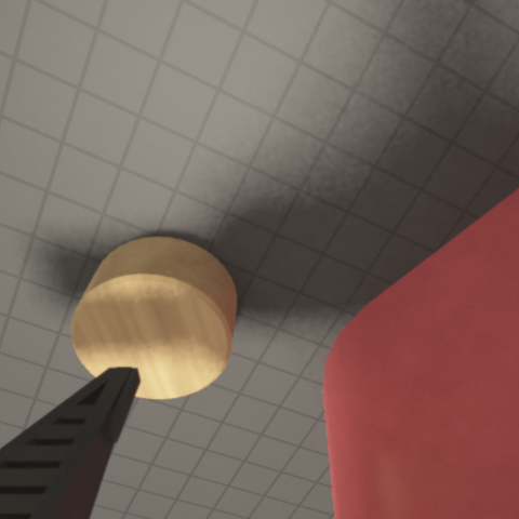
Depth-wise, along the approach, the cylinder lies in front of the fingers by 1.3 centimetres.
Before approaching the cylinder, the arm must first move 4.9 centimetres left and 0.5 centimetres up.
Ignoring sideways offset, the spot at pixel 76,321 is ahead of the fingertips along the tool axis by 1.2 centimetres.
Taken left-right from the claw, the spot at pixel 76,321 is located 6.8 centimetres left.
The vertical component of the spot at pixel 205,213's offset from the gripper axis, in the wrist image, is 2.2 centimetres up.
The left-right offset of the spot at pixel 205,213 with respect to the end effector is 4.0 centimetres left.
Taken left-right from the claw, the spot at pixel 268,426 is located 2.7 centimetres left.
